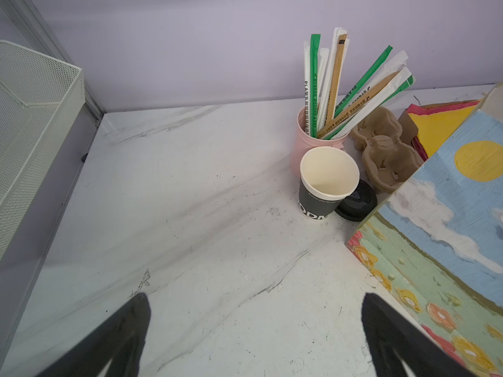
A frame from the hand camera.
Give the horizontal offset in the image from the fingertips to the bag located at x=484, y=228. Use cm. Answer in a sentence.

With respect to the gripper tips, the lateral displacement of the bag located at x=484, y=228 is 18.4 cm right.

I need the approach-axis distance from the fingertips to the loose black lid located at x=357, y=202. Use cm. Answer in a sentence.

Depth-wise, along the approach, the loose black lid located at x=357, y=202 lies in front of the fingers by 27.5 cm.

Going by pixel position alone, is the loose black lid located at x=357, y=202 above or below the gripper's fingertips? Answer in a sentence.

In the image, the loose black lid located at x=357, y=202 is above the gripper's fingertips.

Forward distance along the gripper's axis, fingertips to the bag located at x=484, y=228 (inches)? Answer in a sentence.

Projected onto the approach axis, the distance from the fingertips to the bag located at x=484, y=228 comes to 2.9 in.

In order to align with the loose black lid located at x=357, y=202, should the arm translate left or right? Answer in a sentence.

In the photo, the loose black lid located at x=357, y=202 is found to the right of the gripper.

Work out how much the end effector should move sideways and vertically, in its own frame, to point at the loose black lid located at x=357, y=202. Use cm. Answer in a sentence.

The sideways and vertical offset from the gripper's axis to the loose black lid located at x=357, y=202 is 18.9 cm right and 11.4 cm down.

